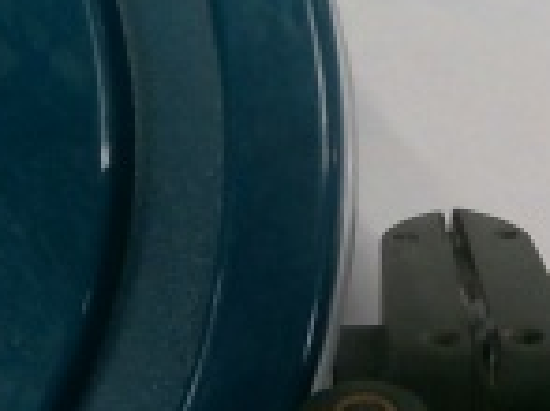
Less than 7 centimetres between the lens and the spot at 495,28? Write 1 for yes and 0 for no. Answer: 0
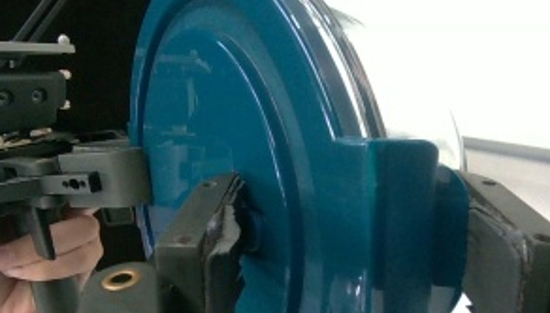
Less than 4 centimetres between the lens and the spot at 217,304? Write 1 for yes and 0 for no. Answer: 0
